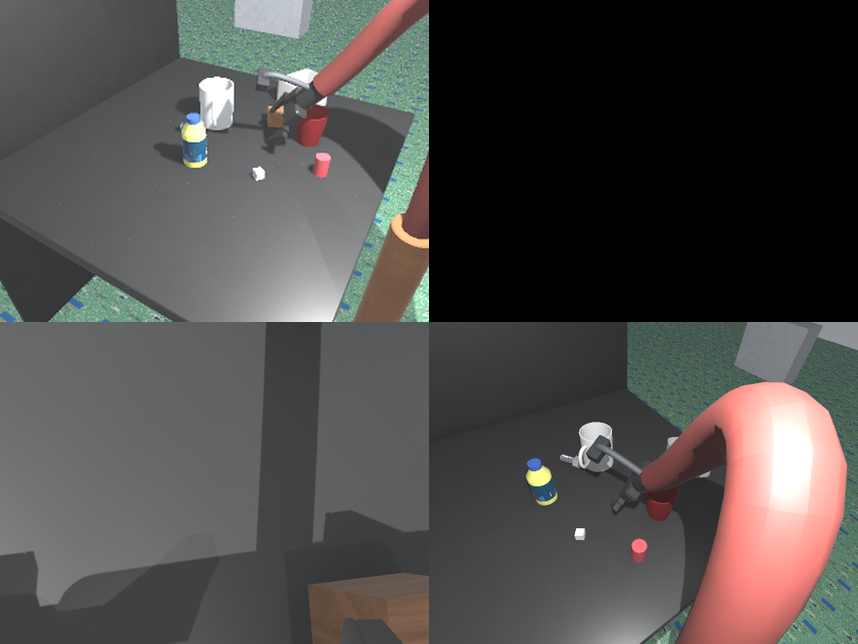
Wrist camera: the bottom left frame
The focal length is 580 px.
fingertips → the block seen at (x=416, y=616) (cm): 7.8
